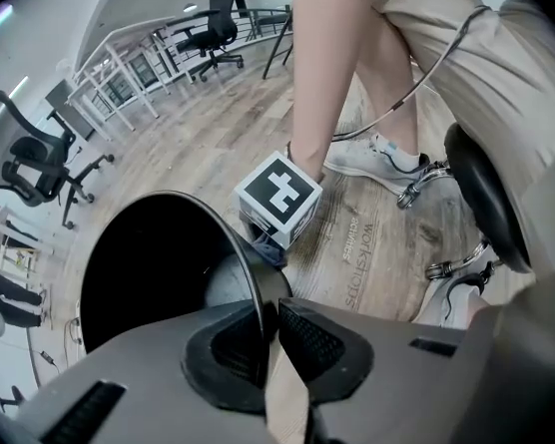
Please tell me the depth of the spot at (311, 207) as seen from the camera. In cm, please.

Roughly 15.6 centimetres from the viewpoint.

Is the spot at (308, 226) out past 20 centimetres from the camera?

Yep

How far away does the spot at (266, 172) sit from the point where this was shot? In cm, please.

Estimated at 14.4 centimetres.

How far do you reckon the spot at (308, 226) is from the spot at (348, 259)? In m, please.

Roughly 0.117 metres.

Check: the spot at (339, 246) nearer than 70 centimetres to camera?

Yep

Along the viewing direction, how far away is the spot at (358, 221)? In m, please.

The depth is 0.341 metres.

